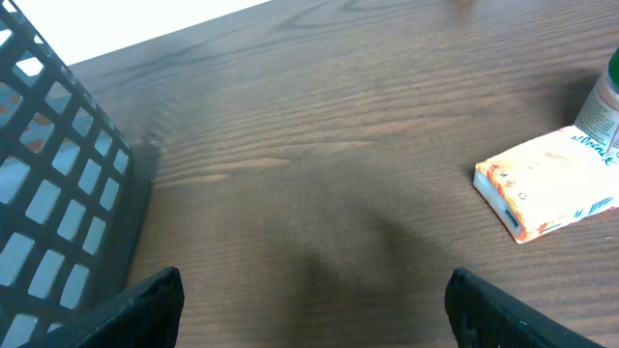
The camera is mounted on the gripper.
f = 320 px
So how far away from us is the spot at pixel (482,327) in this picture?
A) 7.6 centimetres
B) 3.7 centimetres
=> A
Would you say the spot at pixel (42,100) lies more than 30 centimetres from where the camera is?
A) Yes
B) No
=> B
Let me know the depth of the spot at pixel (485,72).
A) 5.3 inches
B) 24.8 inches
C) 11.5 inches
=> C
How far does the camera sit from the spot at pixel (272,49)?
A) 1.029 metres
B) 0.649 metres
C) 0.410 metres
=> C
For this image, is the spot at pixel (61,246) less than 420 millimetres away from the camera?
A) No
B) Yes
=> B
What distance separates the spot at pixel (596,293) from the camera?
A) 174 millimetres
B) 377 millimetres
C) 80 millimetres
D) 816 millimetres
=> A
